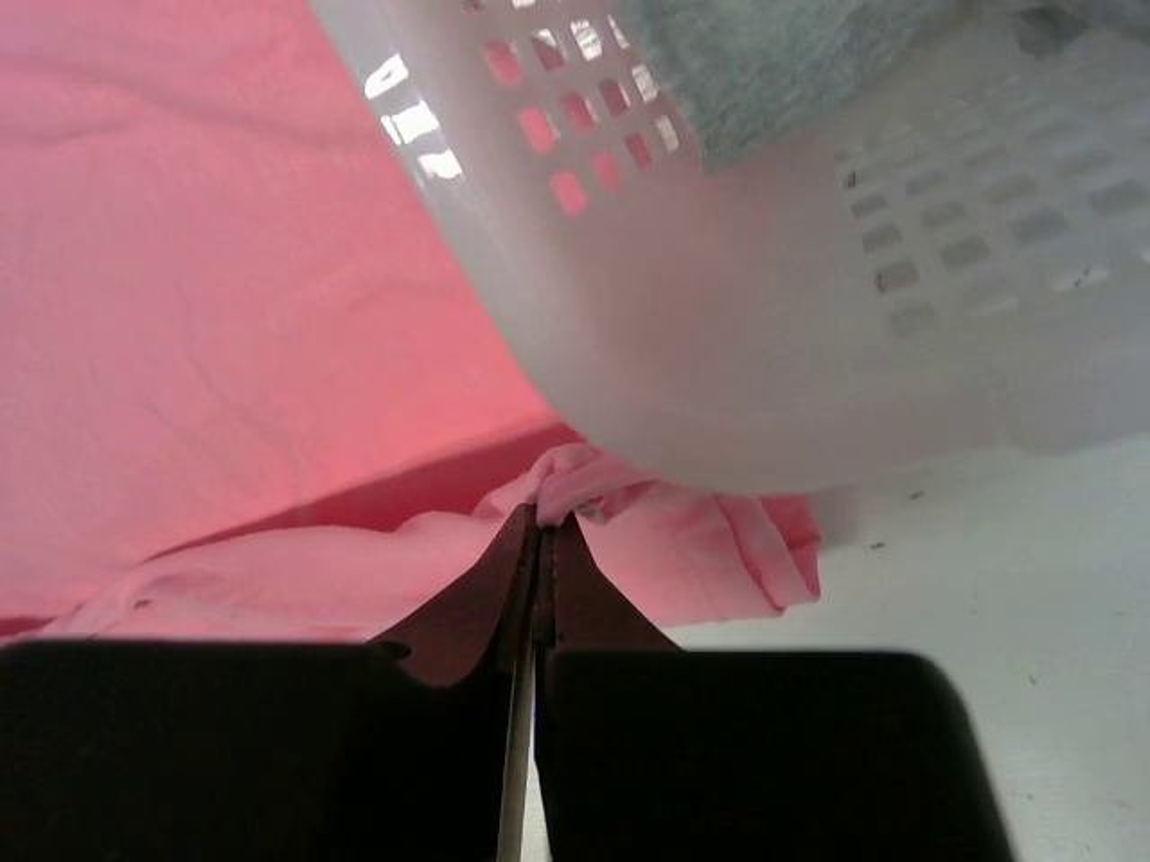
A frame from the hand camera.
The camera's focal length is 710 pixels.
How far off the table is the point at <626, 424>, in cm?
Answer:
10.3 cm
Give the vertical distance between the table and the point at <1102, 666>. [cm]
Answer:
0.0 cm
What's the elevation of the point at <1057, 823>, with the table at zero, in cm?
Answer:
0.0 cm
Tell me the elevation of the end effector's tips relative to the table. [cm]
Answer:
8.3 cm
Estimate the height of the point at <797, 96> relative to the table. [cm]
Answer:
2.0 cm
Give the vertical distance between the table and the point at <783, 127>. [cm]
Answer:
1.9 cm
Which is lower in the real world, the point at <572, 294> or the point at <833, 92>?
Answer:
The point at <833, 92>
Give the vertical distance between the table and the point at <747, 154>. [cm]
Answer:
2.0 cm
